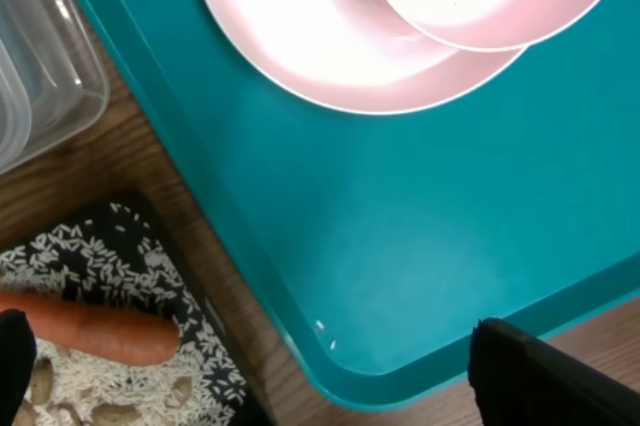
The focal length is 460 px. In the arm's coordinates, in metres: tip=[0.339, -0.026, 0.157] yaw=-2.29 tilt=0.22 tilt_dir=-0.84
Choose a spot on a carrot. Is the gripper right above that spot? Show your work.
Carrot: pixel (130, 338)
Spot straight below the gripper: (244, 165)
Gap right in the image ≈ -0.061 m
Gap up in the image ≈ -0.089 m
Image right, in the arm's axes = (cos(yaw), sin(yaw)) = (cos(-2.29), sin(-2.29)) = (-0.659, -0.752)
Image up, in the arm's axes = (-sin(yaw), cos(yaw)) = (0.752, -0.659)
Move = gap right × image right + gap up × image up = -0.061 × (-0.659, -0.752) + (-0.089) × (0.752, -0.659) = (-0.027, 0.105) m
Goal = tip + move = (0.339, -0.026) + (-0.027, 0.105) = (0.312, 0.079) m
Length of the move = √((-0.027)² + 0.105²) = 0.108 m
Lined up (within 0.02 m)? 0.108 ≥ 0.02, so no
